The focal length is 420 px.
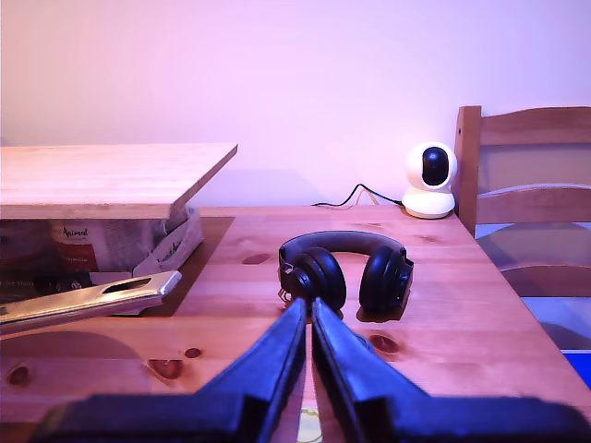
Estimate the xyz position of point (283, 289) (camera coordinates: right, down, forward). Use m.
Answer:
(-0.018, 0.072, 0.446)

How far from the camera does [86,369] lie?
0.37 metres

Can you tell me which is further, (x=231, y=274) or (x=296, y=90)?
(x=296, y=90)

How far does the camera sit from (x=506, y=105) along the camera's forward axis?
27.12 inches

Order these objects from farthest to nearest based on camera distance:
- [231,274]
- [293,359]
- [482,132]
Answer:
[482,132] → [231,274] → [293,359]

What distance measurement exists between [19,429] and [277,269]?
30.7 cm

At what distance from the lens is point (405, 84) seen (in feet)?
2.26

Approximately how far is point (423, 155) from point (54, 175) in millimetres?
503

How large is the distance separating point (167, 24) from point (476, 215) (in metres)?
0.60

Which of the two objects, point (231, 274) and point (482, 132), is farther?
point (482, 132)

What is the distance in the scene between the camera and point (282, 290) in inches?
19.01

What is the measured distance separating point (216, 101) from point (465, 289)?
49.4 cm

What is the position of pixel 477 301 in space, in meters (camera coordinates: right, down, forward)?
(0.195, 0.088, 0.464)

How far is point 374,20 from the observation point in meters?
0.66

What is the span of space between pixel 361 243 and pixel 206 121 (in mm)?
359

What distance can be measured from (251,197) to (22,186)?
0.39 metres

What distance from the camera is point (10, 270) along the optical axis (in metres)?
0.45

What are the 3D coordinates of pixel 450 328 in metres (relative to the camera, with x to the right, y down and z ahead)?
(0.148, 0.106, 0.419)

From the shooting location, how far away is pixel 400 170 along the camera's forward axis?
29.05 inches

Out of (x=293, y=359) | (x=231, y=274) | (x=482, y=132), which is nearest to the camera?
(x=293, y=359)

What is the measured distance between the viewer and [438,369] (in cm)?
36.2

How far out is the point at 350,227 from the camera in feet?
2.21

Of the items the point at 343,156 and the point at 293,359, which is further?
the point at 343,156
